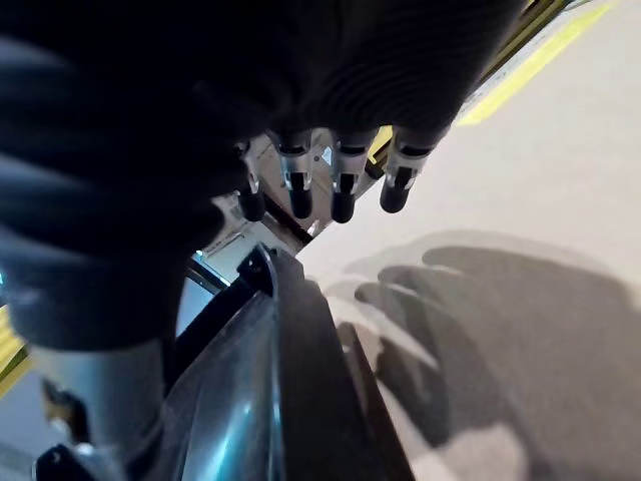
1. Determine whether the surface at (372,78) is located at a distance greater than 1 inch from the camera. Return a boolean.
true
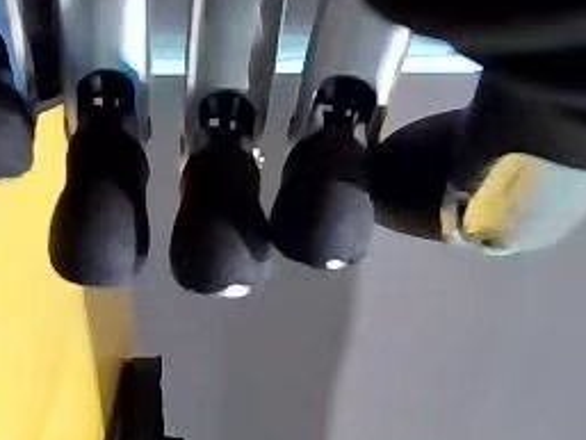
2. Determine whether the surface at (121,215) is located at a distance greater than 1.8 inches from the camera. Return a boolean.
true
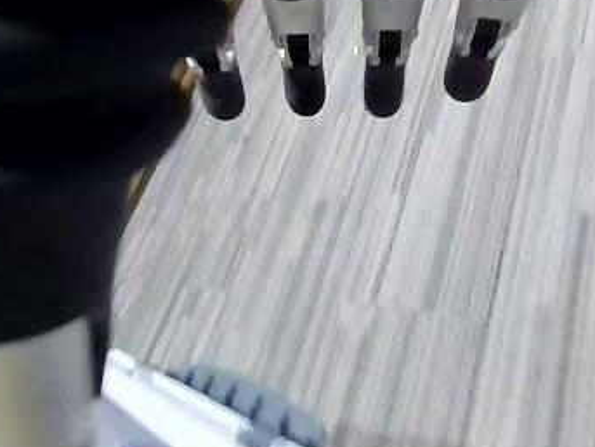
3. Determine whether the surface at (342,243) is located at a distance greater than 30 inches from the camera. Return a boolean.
true
